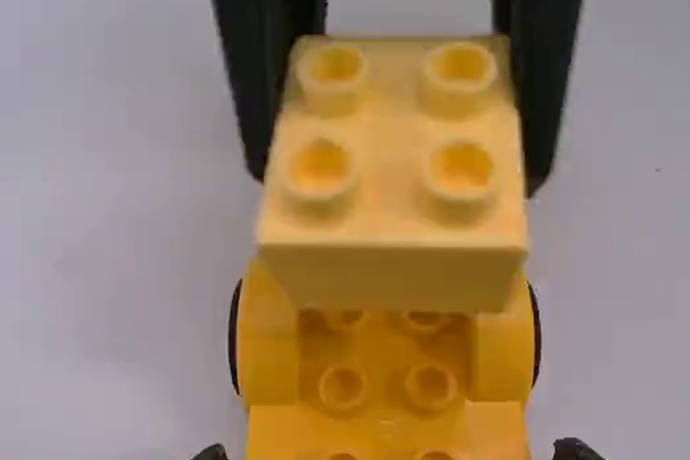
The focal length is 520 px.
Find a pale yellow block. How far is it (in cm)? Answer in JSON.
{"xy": [394, 198], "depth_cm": 6.5}
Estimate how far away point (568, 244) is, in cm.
14.9
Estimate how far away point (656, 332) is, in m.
0.13
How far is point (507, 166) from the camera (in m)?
0.07
